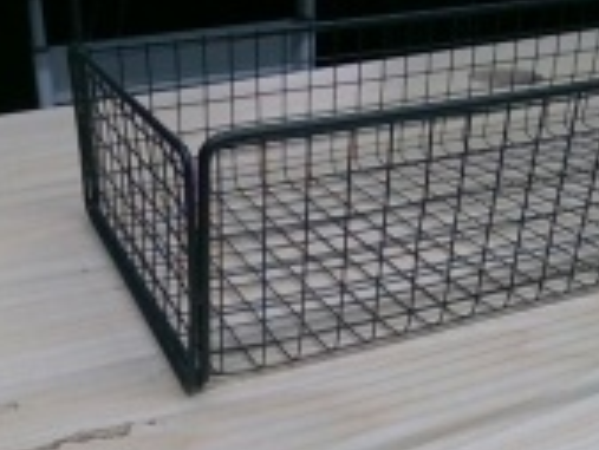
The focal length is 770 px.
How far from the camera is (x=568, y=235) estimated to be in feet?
1.085

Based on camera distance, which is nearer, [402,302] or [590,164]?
[402,302]

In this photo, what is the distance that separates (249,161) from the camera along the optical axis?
0.404 m

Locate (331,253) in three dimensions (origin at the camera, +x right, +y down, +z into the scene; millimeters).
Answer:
(12, 12, 308)

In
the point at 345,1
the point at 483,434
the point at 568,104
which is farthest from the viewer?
the point at 345,1

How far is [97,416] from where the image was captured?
0.698 feet

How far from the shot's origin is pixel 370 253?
31.1cm

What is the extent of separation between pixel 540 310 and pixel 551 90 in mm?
78

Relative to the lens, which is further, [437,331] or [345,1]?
[345,1]

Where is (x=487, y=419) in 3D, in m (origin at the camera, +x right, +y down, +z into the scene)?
(0.051, 0.054, 0.220)

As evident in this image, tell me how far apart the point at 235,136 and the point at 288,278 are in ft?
0.340

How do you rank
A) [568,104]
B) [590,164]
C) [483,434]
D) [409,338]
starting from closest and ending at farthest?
[483,434] < [409,338] < [590,164] < [568,104]

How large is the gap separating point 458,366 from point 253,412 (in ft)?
0.220

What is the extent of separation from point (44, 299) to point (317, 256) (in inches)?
4.20

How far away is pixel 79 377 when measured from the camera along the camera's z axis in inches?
9.02

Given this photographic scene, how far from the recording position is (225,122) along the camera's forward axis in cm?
46.6

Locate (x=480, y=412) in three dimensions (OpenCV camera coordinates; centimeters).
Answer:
(5.0, 5.3, 22.3)

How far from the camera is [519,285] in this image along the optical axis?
0.949ft

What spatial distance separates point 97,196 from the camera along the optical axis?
0.335 metres

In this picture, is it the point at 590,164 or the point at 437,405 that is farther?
the point at 590,164

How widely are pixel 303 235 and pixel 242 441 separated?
13.0cm

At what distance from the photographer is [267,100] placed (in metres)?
0.506

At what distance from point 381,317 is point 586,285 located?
0.079 meters
